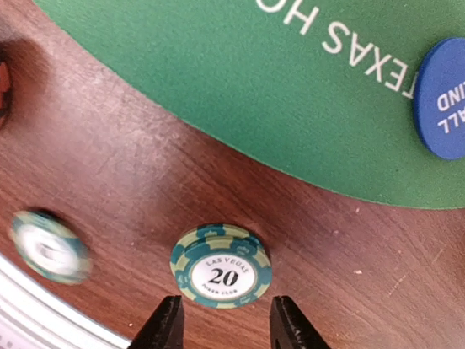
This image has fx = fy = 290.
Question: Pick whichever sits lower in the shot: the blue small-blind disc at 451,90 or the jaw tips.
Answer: the jaw tips

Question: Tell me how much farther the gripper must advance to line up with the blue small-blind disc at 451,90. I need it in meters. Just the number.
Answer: 0.021

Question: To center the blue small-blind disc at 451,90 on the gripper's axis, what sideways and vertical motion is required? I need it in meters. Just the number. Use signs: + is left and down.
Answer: (-0.083, -0.078)

